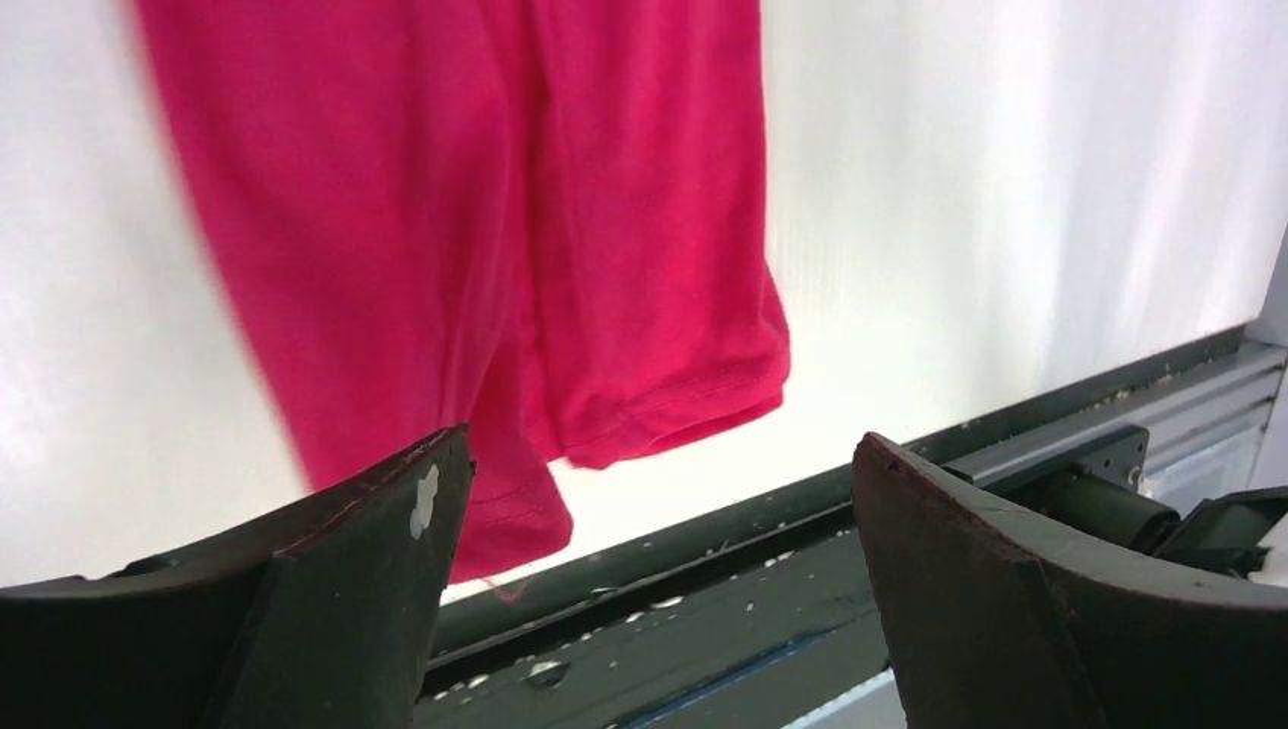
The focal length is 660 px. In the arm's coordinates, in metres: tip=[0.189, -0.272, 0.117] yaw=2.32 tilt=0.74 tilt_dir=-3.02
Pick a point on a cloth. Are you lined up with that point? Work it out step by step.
Cloth: pixel (471, 166)
Where the gripper would land, going straight down: (521, 346)
Offset right in the picture ≈ -0.015 m
Offset up in the picture ≈ 0.062 m
Picture right, in the arm's axes = (cos(yaw), sin(yaw)) = (cos(2.32), sin(2.32)) = (-0.681, 0.732)
Picture up, in the arm's axes = (-sin(yaw), cos(yaw)) = (-0.732, -0.681)
Move = offset right * picture right + offset up * picture up = -0.015 * (-0.681, 0.732) + 0.062 * (-0.732, -0.681) = (-0.035, -0.053) m
New position = tip + move = (0.189, -0.272) + (-0.035, -0.053) = (0.154, -0.325) m
Length of the move = sqrt((-0.035)^2 + (-0.053)^2) = 0.064 m
Lined up (within 0.02 m)? 0.064 >= 0.02, so no
